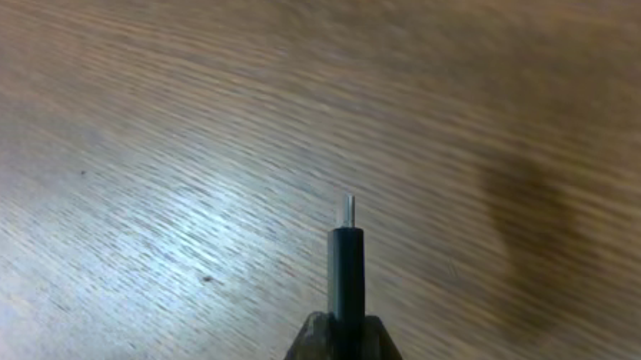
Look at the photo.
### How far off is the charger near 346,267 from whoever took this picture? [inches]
3.7in

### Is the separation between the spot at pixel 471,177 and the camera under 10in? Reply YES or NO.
YES

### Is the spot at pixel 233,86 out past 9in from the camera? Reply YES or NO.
NO

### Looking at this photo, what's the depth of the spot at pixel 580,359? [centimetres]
9.5cm

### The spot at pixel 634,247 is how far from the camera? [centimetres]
8.8cm

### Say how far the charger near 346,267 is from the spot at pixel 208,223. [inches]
3.0in

